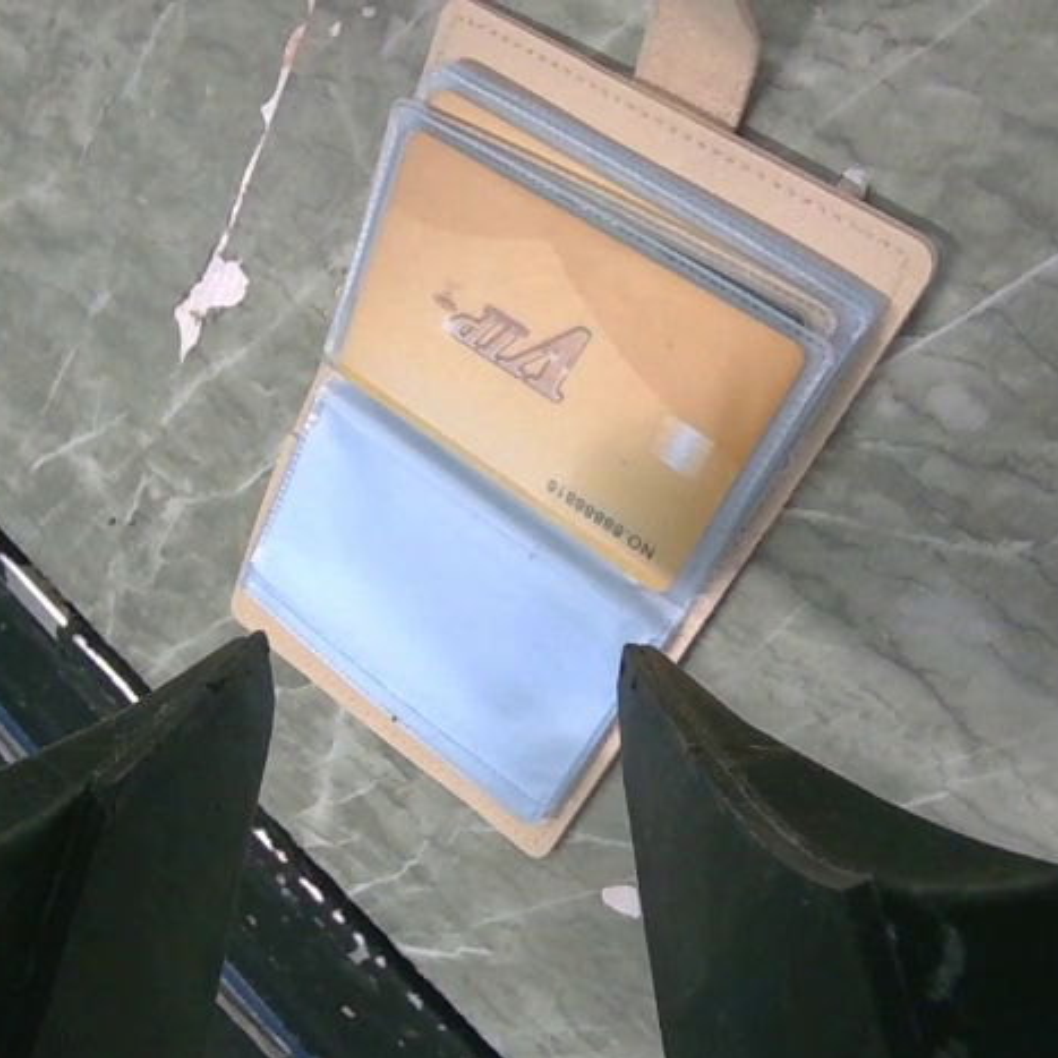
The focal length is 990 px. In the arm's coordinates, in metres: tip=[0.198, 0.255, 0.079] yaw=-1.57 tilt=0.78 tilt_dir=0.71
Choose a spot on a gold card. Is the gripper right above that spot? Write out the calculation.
Gold card: at (583, 372)
Where the gripper would land: (598, 564)
Gap right in the picture ≈ -0.004 m
Gap up in the picture ≈ 0.038 m
Picture right, in the arm's axes = (cos(yaw), sin(yaw)) = (cos(-1.57), sin(-1.57)) = (0.001, -1.000)
Picture up, in the arm's axes = (-sin(yaw), cos(yaw)) = (1.000, 0.001)
Move = gap right × picture right + gap up × picture up = -0.004 × (0.001, -1.000) + 0.038 × (1.000, 0.001) = (0.038, 0.004) m
New position = tip + move = (0.198, 0.255) + (0.038, 0.004) = (0.236, 0.259) m
Length of the move = √(0.038² + 0.004²) = 0.038 m
Lined up (within 0.02 m)? 0.038 ≥ 0.02, so no
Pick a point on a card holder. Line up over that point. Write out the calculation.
Card holder: at (442, 590)
Where the gripper would land: (598, 564)
Gap right in the picture ≈ -0.038 m
Gap up in the picture ≈ -0.013 m
Picture right, in the arm's axes = (cos(yaw), sin(yaw)) = (cos(-1.57), sin(-1.57)) = (0.001, -1.000)
Picture up, in the arm's axes = (-sin(yaw), cos(yaw)) = (1.000, 0.001)
Move = gap right × picture right + gap up × picture up = -0.038 × (0.001, -1.000) + (-0.013) × (1.000, 0.001) = (-0.013, 0.038) m
New position = tip + move = (0.198, 0.255) + (-0.013, 0.038) = (0.185, 0.293) m
Length of the move = √((-0.013)² + 0.038²) = 0.040 m
Lined up before moving (within 0.02 m)? 0.040 ≥ 0.02, so no
